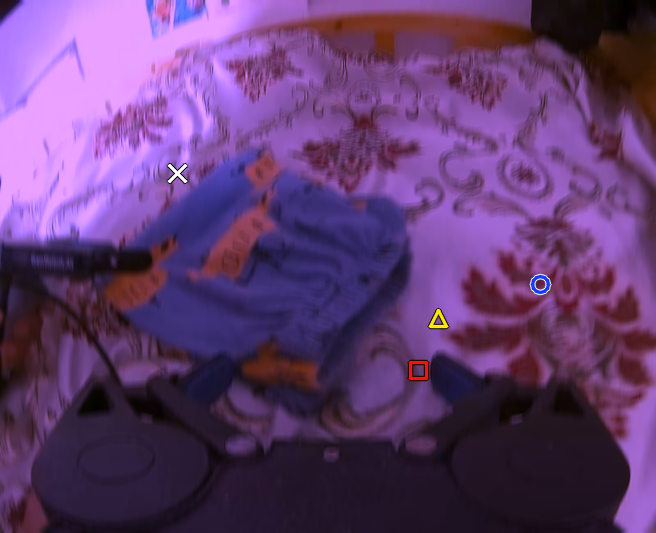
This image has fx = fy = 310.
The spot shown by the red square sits 14.8 centimetres from the camera.
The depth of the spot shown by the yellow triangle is 16.9 centimetres.
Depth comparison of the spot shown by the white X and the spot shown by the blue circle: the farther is the spot shown by the white X.
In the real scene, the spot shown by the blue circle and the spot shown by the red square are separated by 10.5 centimetres, point to point.
